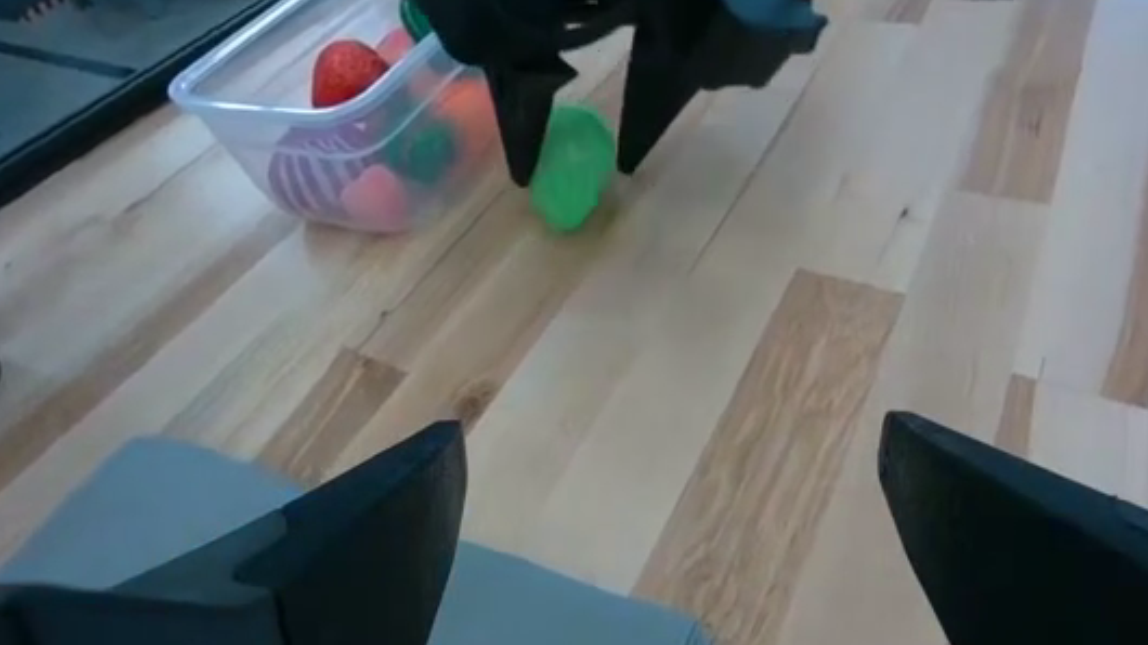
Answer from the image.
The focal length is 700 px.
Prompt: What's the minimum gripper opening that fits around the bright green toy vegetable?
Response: 3.7 centimeters

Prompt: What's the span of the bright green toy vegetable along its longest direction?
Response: 6.2 centimeters

